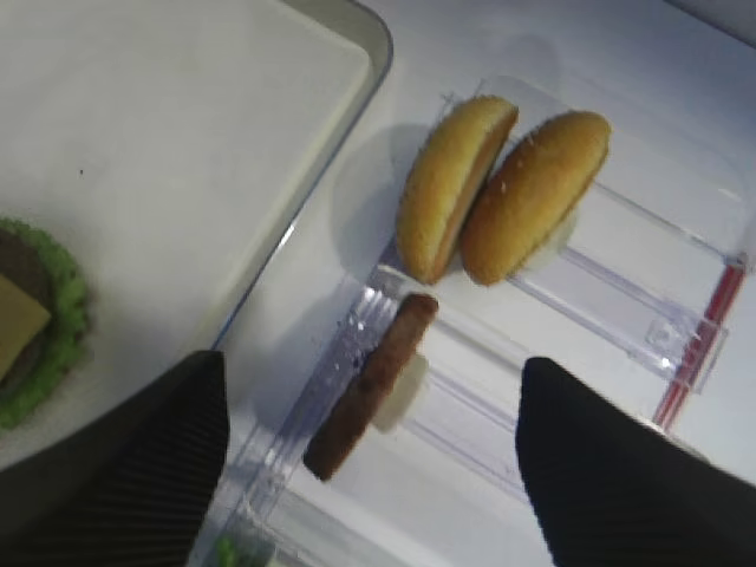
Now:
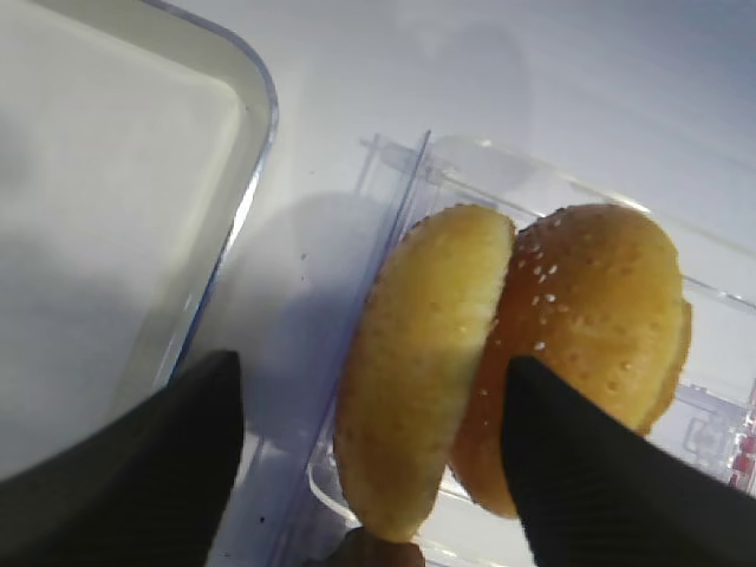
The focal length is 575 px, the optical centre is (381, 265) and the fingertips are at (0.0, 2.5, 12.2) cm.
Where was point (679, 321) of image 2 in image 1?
[599, 154]
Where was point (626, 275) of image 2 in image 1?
[573, 128]
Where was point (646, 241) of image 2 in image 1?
[591, 117]
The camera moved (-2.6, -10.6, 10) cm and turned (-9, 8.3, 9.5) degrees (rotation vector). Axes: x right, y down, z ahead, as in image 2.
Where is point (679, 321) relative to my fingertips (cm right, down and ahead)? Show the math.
Match in image 1: (599, 154)
Lens distortion: small
Corrected for the turn = (599, 154) rotated by (9, -8.3, -9.5) degrees = (488, 35)
Parallax in y = 35 − 321 = -286 px
Pixels from centre = 35 − 265 = -230 px
Depth = (focal length × move down − pixels from centre × move ahead) / parallax = (575 × (-10.6) − (-230) × 10) / (-286) = (-6095 − (-2300)) / (-286) = -3795 / (-286) = 13.3 cm
Right of the camera = (x − centre x) × depth / focal length = (679 − 381) × 13.3 / 575 = 6.9 cm
Down from the camera = (y − centre y) × depth / focal length = (321 − 265) × 13.3 / 575 = 1.3 cm
Offset = (right, down, depth) − fingertips = (6.9, 1.3, 13.3) − (0.0, 2.5, 12.2) = (6.9, -1.2, 1.1) cm
Is that point where the fingertips would close? no
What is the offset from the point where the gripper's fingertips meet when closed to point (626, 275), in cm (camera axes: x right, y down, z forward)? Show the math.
Match in image 1: (573, 128)
Lens distortion: small
Corrected for the turn = (573, 128) rotated by (9, -8.3, -9.5) degrees = (459, 11)
Parallax in y = 11 − 275 = -264 px
Pixels from centre = 11 − 265 = -254 px
Depth = (focal length × move down − pixels from centre × move ahead) / parallax = (575 × (-10.6) − (-254) × 10) / (-264) = (-6095 − (-2540)) / (-264) = -3555 / (-264) = 13.5 cm
Right of the camera = (x − centre x) × depth / focal length = (626 − 381) × 13.5 / 575 = 5.8 cm
Down from the camera = (y − centre y) × depth / focal length = (275 − 265) × 13.5 / 575 = 0.2 cm
Offset = (right, down, depth) − fingertips = (5.8, 0.2, 13.5) − (0.0, 2.5, 12.2) = (5.8, -2.3, 1.3) cm
Is that point where the fingertips would close? no
